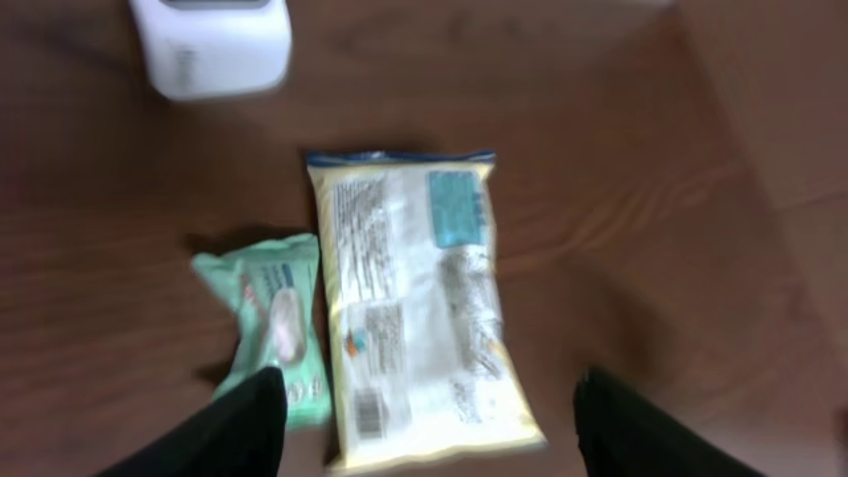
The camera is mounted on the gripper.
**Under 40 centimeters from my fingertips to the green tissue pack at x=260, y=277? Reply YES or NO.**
YES

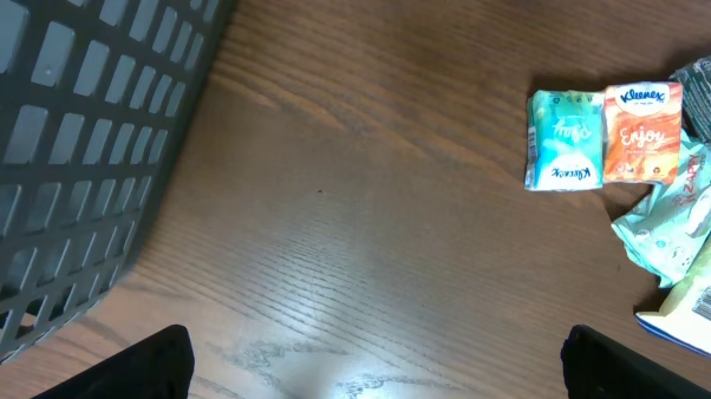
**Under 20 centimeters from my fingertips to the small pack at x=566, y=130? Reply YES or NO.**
NO

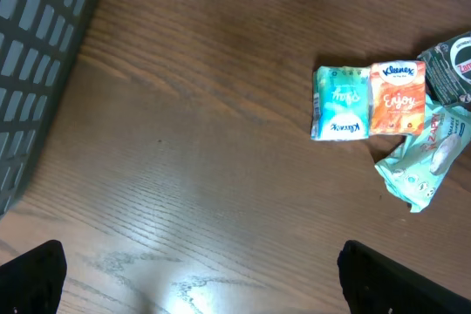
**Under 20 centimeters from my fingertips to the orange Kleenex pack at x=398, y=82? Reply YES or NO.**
NO

